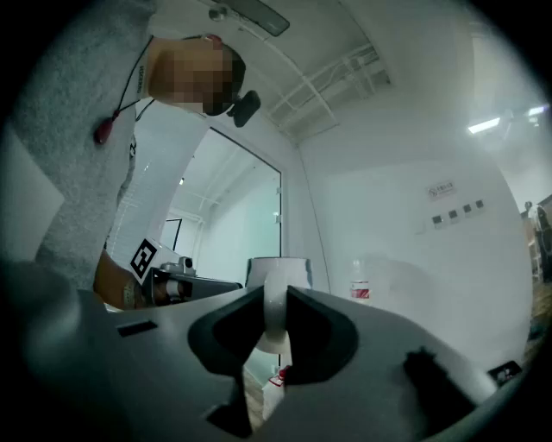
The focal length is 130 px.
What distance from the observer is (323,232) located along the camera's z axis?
120.1 cm

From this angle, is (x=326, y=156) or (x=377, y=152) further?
(x=326, y=156)

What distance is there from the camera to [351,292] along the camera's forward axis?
702 millimetres

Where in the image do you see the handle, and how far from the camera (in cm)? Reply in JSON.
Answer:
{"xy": [274, 315], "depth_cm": 9.5}

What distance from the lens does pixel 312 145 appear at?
1.673 metres

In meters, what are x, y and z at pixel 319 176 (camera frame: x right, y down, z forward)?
(0.506, -0.519, 1.430)

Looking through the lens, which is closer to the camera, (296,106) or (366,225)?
(366,225)

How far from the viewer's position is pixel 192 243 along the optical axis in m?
3.857

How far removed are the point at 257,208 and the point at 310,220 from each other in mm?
733

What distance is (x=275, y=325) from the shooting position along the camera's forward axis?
0.094 metres

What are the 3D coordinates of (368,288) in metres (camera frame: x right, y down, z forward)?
(0.527, 0.385, 0.601)

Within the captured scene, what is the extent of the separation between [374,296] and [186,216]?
4.982m

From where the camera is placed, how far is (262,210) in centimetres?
157.9

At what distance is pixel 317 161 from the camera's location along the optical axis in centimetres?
152.1

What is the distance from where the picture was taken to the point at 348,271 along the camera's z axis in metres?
0.930

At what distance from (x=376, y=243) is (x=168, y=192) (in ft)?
4.776

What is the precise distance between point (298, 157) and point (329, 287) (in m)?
1.713
